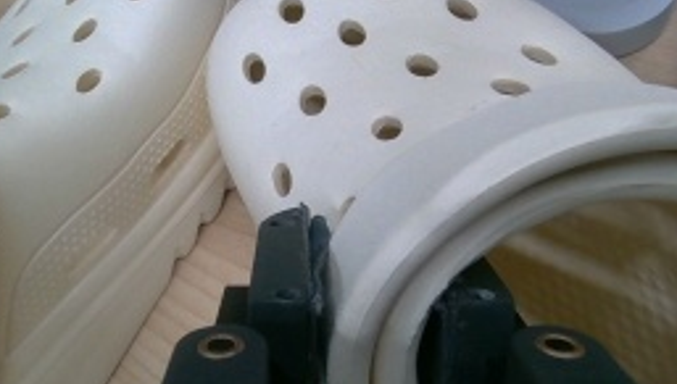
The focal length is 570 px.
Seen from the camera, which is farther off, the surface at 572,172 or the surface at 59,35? surface at 59,35
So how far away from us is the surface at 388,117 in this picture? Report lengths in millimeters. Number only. 116
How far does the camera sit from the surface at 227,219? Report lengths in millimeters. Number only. 208
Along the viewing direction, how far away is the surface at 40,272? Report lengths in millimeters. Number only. 156
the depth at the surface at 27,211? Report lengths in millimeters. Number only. 148
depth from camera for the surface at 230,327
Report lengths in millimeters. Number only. 73
